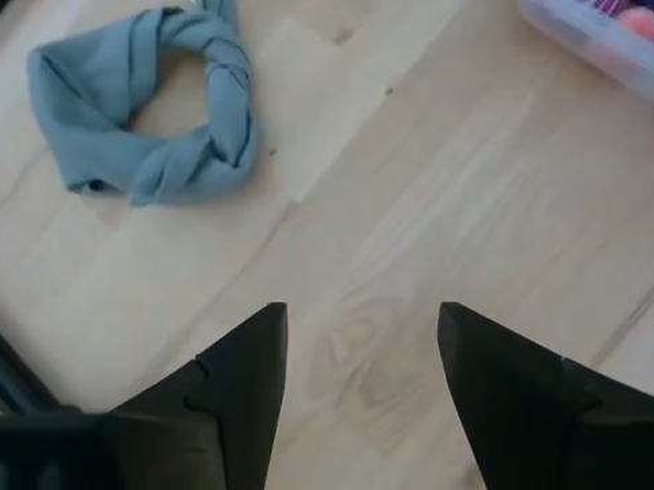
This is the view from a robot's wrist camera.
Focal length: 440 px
<question>If the goal is clearance from the knotted grey cloth at (x=94, y=68), is the correct sideways move for the gripper right or left?</question>
<answer>Right.</answer>
<question>Is advancing the gripper 50 cm enough to take its fingertips past the knotted grey cloth at (x=94, y=68)?</question>
<answer>Yes.</answer>
